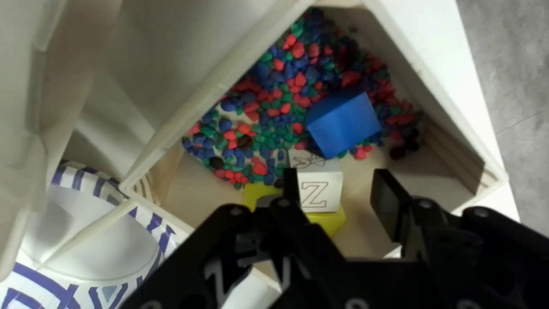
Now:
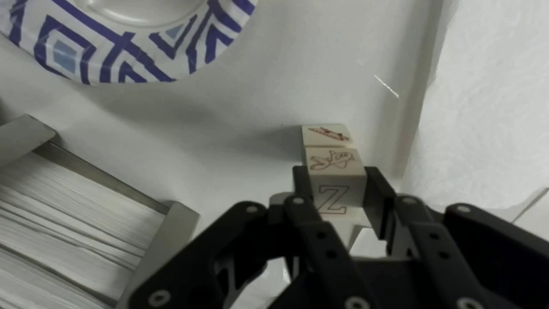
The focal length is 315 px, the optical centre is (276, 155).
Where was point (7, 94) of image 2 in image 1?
out of view
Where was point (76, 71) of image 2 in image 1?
out of view
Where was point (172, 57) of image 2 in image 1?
out of view
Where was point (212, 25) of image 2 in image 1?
out of view
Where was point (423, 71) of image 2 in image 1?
out of view
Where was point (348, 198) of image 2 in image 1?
moved
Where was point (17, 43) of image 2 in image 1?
out of view
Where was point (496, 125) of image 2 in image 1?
out of view
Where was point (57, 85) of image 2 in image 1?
out of view
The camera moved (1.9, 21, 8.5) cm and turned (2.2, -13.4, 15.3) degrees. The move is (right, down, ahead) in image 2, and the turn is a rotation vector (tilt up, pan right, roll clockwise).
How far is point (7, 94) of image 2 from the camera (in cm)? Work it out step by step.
In image 1: out of view, so can't triangulate
Depth by eye ≈ 20.9 cm
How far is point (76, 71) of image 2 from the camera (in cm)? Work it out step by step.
In image 1: out of view, so can't triangulate
Depth by eye ≈ 16.2 cm
